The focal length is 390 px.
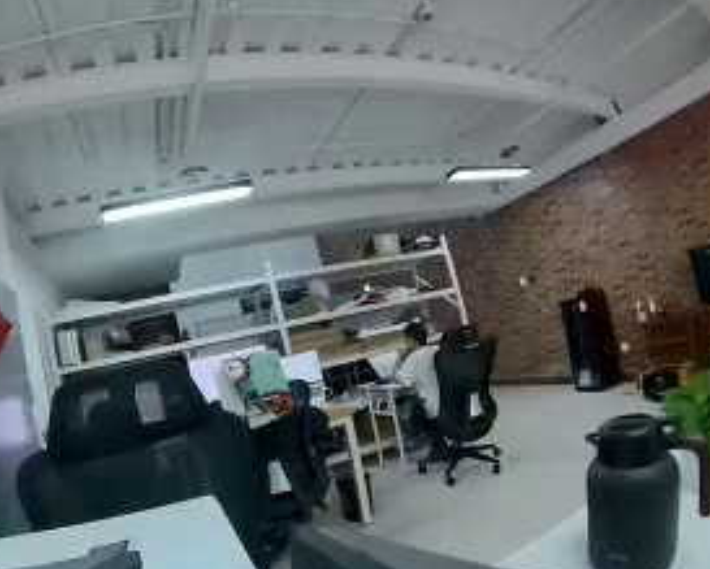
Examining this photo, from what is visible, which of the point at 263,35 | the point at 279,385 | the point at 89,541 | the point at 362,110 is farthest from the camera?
the point at 362,110

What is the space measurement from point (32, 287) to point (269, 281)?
6.661 ft

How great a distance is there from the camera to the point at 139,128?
2.31m

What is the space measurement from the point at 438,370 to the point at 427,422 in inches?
22.79

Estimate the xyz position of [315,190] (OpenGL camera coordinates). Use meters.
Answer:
(-0.369, 0.957, -4.047)

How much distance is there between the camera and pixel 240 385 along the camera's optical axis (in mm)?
1602

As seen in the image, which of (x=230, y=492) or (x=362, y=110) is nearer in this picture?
(x=230, y=492)

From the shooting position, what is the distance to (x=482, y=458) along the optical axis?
9.466 feet

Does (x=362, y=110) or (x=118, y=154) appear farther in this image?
(x=362, y=110)

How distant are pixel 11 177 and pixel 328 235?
3209 millimetres

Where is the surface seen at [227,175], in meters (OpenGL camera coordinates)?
(-1.114, 1.035, -3.461)

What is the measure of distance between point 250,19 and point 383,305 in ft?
8.81

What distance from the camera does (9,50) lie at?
1.29 meters

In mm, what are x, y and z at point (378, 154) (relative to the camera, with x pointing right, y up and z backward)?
(266, 1300, -4061)

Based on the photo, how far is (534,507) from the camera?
215.3cm

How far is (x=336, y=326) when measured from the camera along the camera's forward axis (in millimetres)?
3761

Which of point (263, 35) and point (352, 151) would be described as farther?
point (352, 151)

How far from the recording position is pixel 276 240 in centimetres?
424.5

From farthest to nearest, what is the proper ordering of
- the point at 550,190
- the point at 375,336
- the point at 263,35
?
1. the point at 550,190
2. the point at 375,336
3. the point at 263,35

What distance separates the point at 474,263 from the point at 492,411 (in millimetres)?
3195

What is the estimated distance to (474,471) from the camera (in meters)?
2.90

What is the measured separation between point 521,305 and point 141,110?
4.84 metres

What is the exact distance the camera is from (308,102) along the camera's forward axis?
2812 mm
